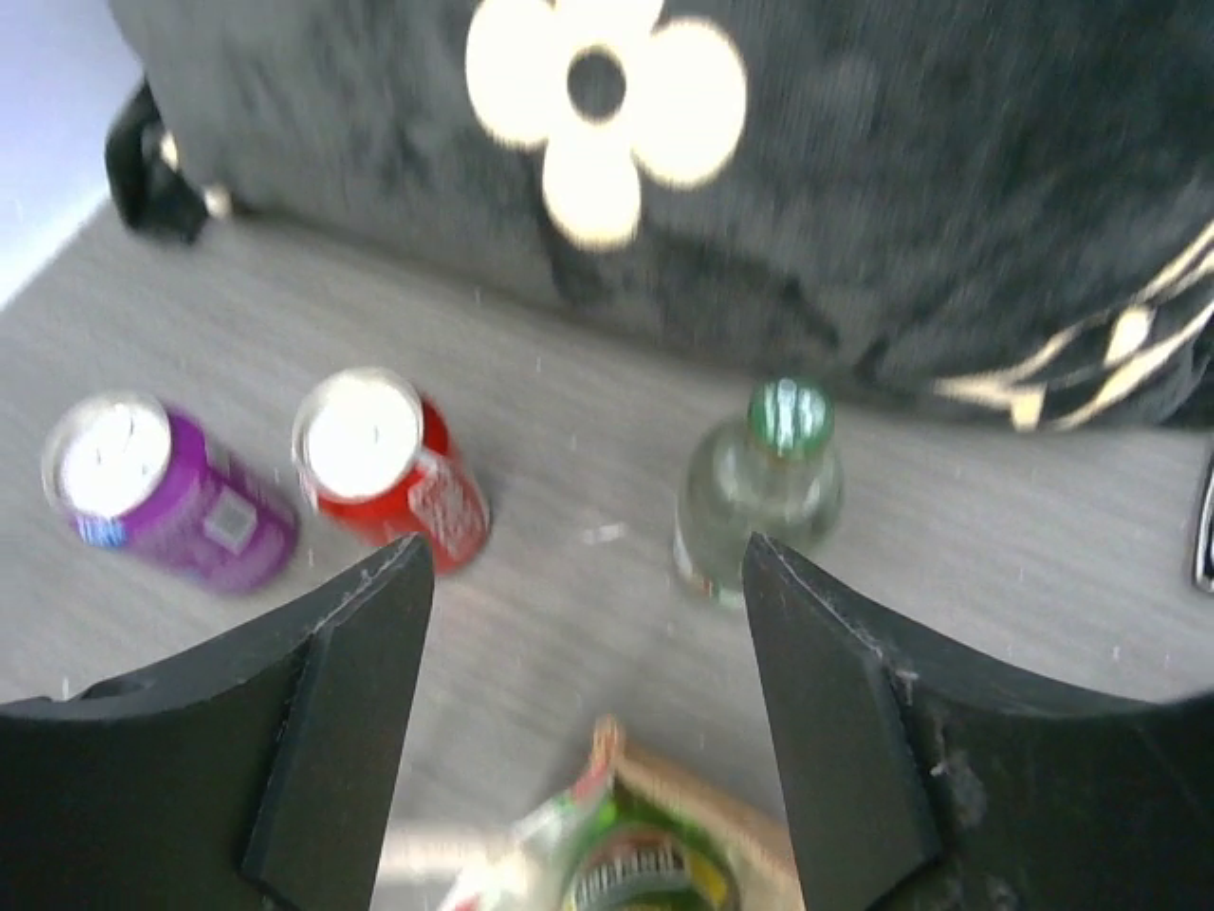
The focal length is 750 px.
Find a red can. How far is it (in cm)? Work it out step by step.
Pixel: (376, 456)
Endpoints: (355, 535), (434, 407)
Apparent size = sqrt((434 - 355)^2 + (535 - 407)^2) = 150 px
Actual size ≈ 6.2 cm
Distance from the camera = focal length * actual size / apparent size = 750 * 6.2 / 150 = 31.0 cm
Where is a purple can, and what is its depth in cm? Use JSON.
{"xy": [137, 475], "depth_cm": 29.9}
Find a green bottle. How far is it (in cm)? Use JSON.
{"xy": [642, 862], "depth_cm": 20.9}
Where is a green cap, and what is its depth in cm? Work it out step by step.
Pixel: (790, 416)
Endpoints: (748, 417), (833, 417)
Apparent size = 833 - 748 = 85 px
Actual size ≈ 2.6 cm
Distance from the camera = focal length * actual size / apparent size = 750 * 2.6 / 85 = 22.9 cm
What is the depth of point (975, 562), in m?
0.377
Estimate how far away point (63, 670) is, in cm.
38.4
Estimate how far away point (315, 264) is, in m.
0.480
